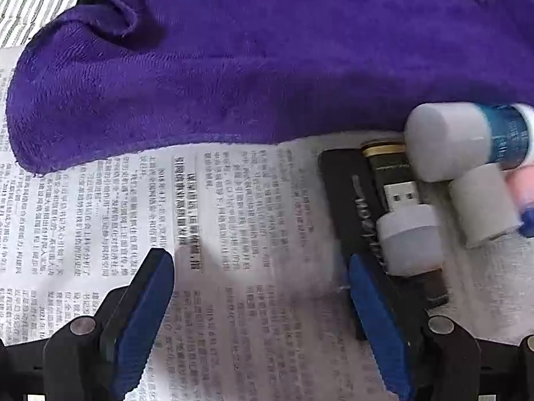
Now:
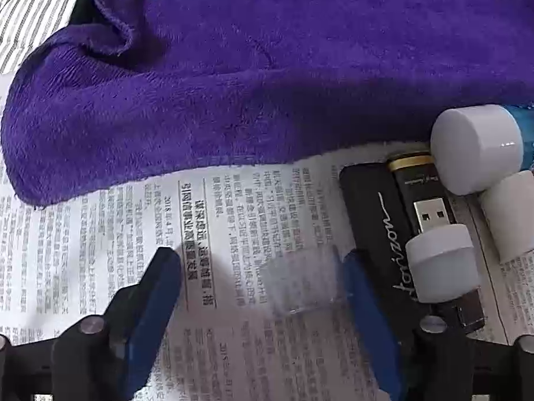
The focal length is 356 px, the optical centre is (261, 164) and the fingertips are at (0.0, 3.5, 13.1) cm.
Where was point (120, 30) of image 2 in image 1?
[125, 13]
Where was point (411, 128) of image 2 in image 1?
[387, 119]
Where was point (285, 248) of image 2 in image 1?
[267, 220]
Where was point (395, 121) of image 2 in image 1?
[372, 112]
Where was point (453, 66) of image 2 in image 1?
[430, 65]
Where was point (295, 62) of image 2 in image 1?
[284, 52]
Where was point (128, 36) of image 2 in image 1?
[133, 19]
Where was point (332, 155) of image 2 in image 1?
[313, 140]
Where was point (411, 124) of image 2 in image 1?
[388, 115]
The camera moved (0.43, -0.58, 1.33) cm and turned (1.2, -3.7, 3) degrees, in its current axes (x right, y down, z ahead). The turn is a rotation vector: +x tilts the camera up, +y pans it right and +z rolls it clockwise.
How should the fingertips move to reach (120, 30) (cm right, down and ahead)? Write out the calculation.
Same point in image 1: (125, 13)
Lens distortion: too large to triangulate
Depth by eye ≈ 14.8 cm
Right of the camera ≈ -6.6 cm
Down from the camera ≈ -6.2 cm
From the fingertips = (right, down, depth) − fingertips = (-6.6, -6.2, 14.8) − (0.0, 3.5, 13.1) = (-6.6, -9.7, 1.7) cm
Is that point where the fingertips would close? no
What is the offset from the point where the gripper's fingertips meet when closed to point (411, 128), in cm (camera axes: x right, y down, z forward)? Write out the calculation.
Same point in image 1: (387, 119)
Lens distortion: small
Without the rotation = (387, 119) rotated by (-1.2, 3.7, -3) degrees = (411, 118)
Disparity in y = 118 − 128 = -10 px
Pixels from centre = 118 − 164 = -46 px
Depth = (focal length × move down − pixels from centre × move ahead) ÷ disparity = (356 × (-0.58) − (-46) × 1.33) ÷ (-10) = (-206.48 − (-61.18)) ÷ (-10) = -145.3 ÷ (-10) = 14.5 cm
Right of the camera ≈ 6.6 cm
Down from the camera ≈ -1.6 cm
From the fingertips = (right, down, depth) − fingertips = (6.6, -1.6, 14.5) − (0.0, 3.5, 13.1) = (6.6, -5.1, 1.4) cm
Is that point where the fingertips would close? no
